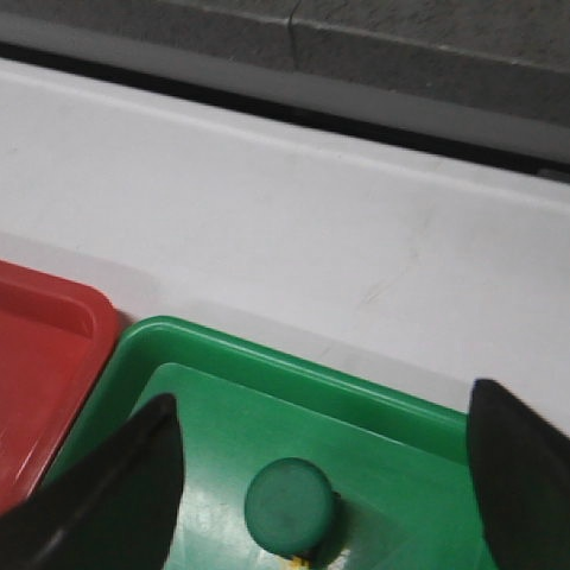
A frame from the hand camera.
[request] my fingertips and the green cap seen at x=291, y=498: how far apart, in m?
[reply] Roughly 0.15 metres.
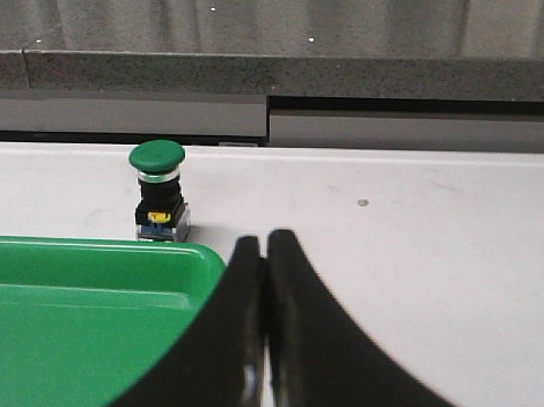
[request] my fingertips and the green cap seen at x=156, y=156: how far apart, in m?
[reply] Roughly 0.28 metres.
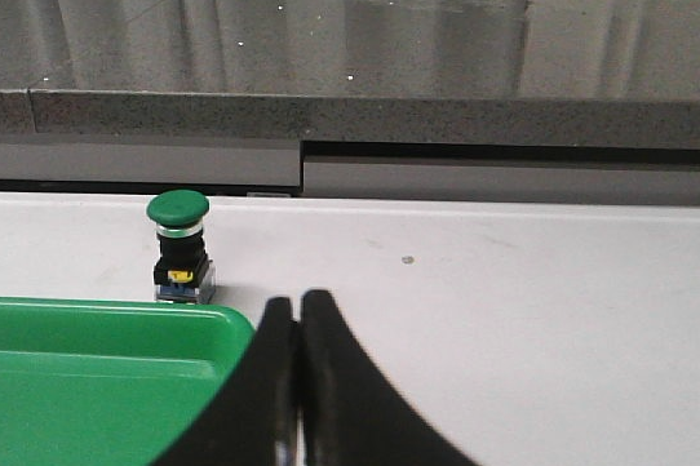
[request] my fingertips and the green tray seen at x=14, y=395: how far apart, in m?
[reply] Roughly 0.30 metres.
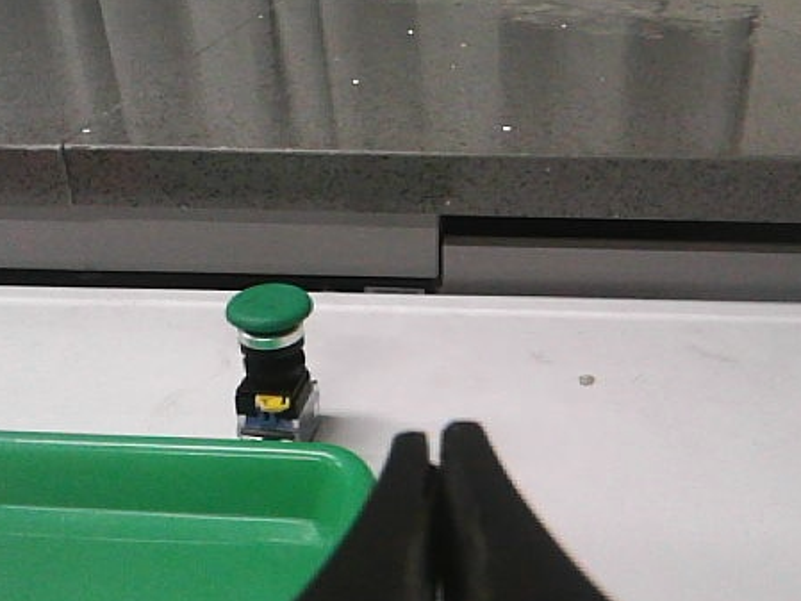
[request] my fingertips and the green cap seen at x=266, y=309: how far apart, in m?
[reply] Roughly 0.28 metres.
